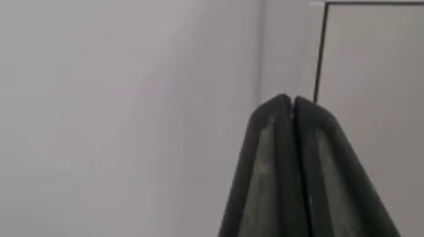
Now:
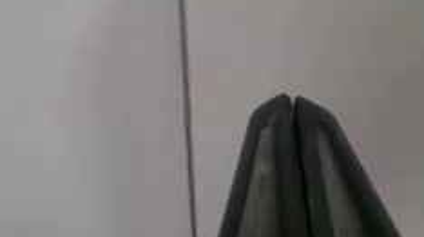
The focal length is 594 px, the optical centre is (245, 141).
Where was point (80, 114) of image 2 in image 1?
[151, 140]
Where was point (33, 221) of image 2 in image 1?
out of view
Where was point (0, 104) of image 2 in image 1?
[69, 126]
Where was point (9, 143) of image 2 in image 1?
[75, 166]
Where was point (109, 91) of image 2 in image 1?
[184, 117]
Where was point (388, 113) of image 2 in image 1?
out of view
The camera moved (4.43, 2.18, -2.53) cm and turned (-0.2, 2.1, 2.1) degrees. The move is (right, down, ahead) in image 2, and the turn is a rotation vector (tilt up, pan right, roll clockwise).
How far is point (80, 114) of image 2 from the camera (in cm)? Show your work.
Same point in image 1: (151, 140)
Lens distortion: small
Corrected for the turn = (151, 140) rotated by (0.2, -2.1, -2.1) degrees = (129, 142)
Parallax in x = 129 - 80 = 49 px
Pixels from centre = 129 - 245 = -116 px
Depth = (focal length × move right - pixels from centre × move ahead) / parallax = (594 × 4.43 - (-116) × (-2.53)) / 49 = (2631.42 - 293.48) / 49 = 2337.94 / 49 = 47.7 cm
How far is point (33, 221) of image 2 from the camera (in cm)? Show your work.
Same point in image 1: out of view, so can't triangulate
Estimated depth ≈ 55.1 cm
